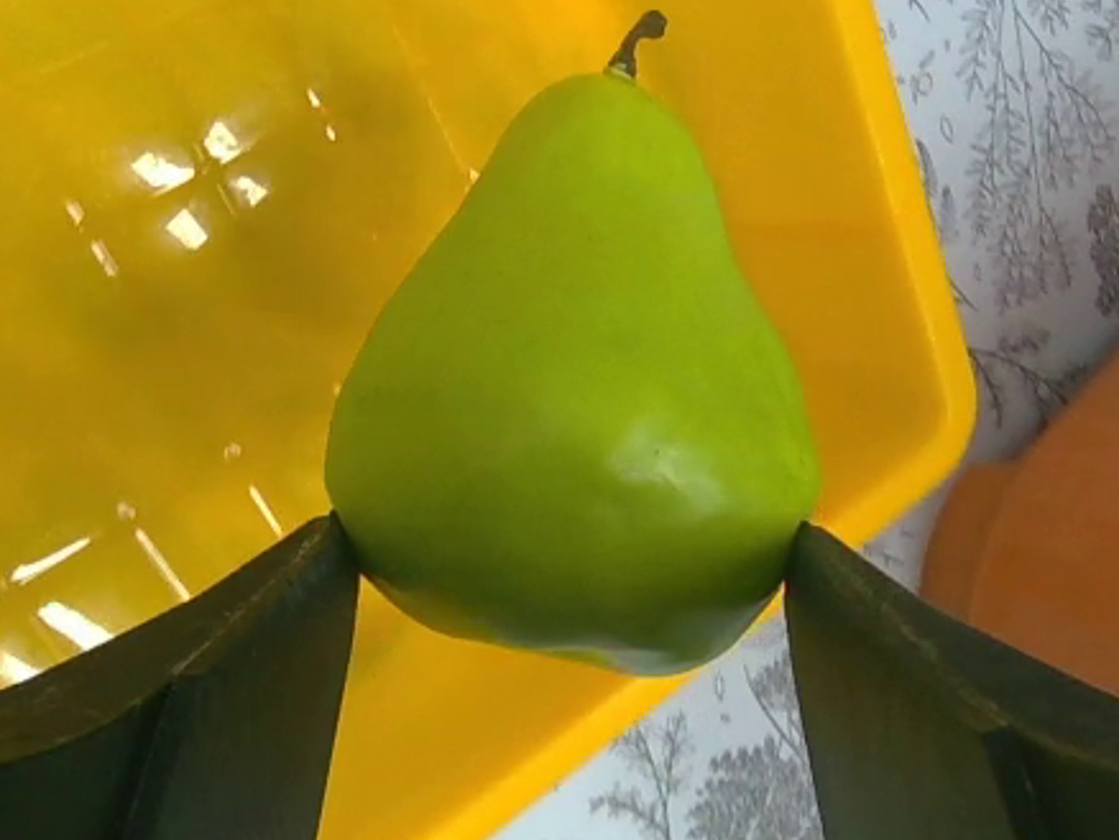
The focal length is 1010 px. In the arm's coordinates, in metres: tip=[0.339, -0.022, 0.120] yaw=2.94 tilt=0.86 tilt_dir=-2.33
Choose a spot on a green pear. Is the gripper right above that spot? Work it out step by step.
Green pear: at (573, 407)
Going straight down, the gripper lands at: (568, 549)
Gap right in the picture ≈ -0.012 m
Gap up in the picture ≈ 0.025 m
Picture right, in the arm's axes = (cos(yaw), sin(yaw)) = (cos(2.94), sin(2.94)) = (-0.980, 0.200)
Picture up, in the arm's axes = (-sin(yaw), cos(yaw)) = (-0.200, -0.980)
Move = gap right * picture right + gap up * picture up = -0.012 * (-0.980, 0.200) + 0.025 * (-0.200, -0.980) = (0.007, -0.027) m
Goal = tip + move = (0.339, -0.022) + (0.007, -0.027) = (0.346, -0.049) m
Distance to move = sqrt(0.007^2 + (-0.027)^2) = 0.028 m
Lined up (within 0.02 m)? 0.028 >= 0.02, so no
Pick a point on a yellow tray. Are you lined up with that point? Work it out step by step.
Yellow tray: at (88, 113)
Going straight down, the gripper lands at: (568, 549)
Gap right in the picture ≈ -0.051 m
Gap up in the picture ≈ 0.069 m
Picture right, in the arm's axes = (cos(yaw), sin(yaw)) = (cos(2.94), sin(2.94)) = (-0.980, 0.200)
Picture up, in the arm's axes = (-sin(yaw), cos(yaw)) = (-0.200, -0.980)
Move = gap right * picture right + gap up * picture up = -0.051 * (-0.980, 0.200) + 0.069 * (-0.200, -0.980) = (0.036, -0.078) m
Goal = tip + move = (0.339, -0.022) + (0.036, -0.078) = (0.375, -0.100) m
Distance to move = sqrt(0.036^2 + (-0.078)^2) = 0.086 m
Lined up (within 0.02 m)? 0.086 >= 0.02, so no
